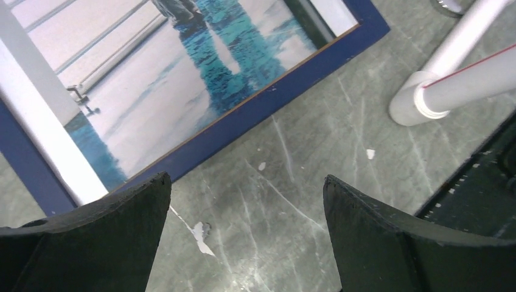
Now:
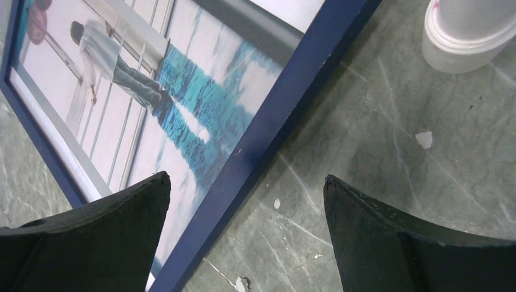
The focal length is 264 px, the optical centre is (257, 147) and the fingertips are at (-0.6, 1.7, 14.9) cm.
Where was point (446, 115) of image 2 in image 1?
[384, 144]
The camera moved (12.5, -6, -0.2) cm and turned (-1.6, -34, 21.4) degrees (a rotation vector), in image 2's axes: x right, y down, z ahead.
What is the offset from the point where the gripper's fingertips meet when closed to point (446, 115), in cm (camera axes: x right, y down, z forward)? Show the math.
In image 1: (384, 144)
Lens distortion: small
Without the rotation = (384, 144) rotated by (1.6, 34, -21.4) degrees = (678, 5)
Shift in x = 678 - 446 = 232 px
Pixels from centre = 678 - 257 = 421 px
Depth = (focal length × move right - pixels from centre × move ahead) / shift = (264 × 12.5 - 421 × (-0.2)) / 232 = (3300 - (-84.2)) / 232 = 3384.2 / 232 = 14.6 cm
Right of the camera ≈ 10.7 cm
Down from the camera ≈ -1.8 cm
Offset = (right, down, depth) - fingertips = (10.7, -1.8, 14.6) - (-0.6, 1.7, 14.9) = (11.3, -3.5, -0.3) cm
Would closing now pinch that exact spot? no
